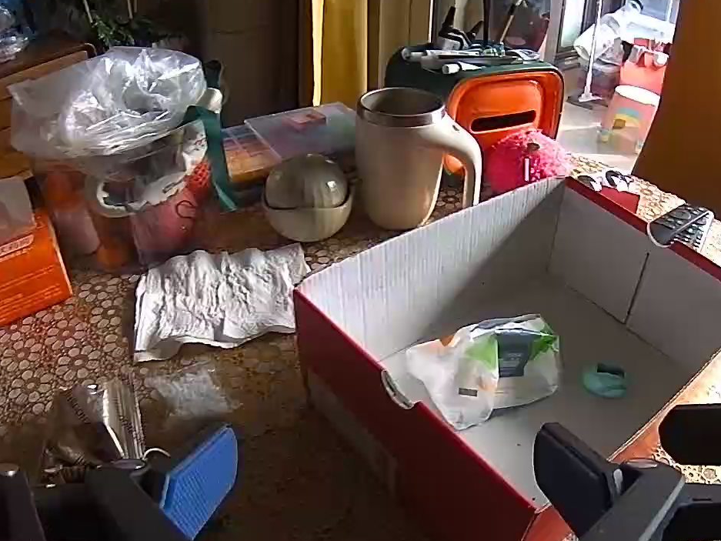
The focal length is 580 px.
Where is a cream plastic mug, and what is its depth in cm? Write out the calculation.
Location: (405, 165)
Edge pixels: (355, 164), (479, 149)
Size in pixels = sqrt((479 - 355)**2 + (164 - 149)**2) = 125 px
True size ~ 12.6 cm
Distance = focal length * true size / size in pixels = 580 * 12.6 / 125 = 58.5 cm
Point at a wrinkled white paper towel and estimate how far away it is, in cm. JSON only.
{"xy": [215, 297], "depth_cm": 51.8}
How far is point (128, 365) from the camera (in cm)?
45.1
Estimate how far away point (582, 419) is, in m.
0.415
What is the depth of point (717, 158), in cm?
92.1
